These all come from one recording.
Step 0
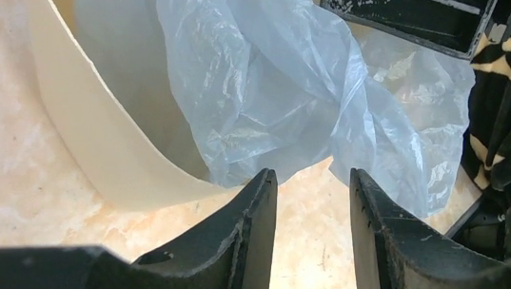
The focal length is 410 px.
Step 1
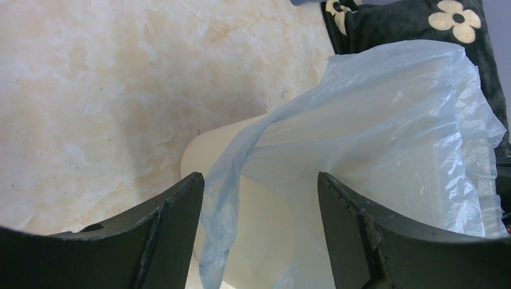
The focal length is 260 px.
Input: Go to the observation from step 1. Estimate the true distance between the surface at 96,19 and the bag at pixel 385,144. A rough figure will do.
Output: 29 cm
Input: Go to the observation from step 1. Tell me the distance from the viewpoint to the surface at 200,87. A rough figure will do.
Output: 34 cm
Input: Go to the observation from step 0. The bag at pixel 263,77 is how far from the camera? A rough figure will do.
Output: 17 cm
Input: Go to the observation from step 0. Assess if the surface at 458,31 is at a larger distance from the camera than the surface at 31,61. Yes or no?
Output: No
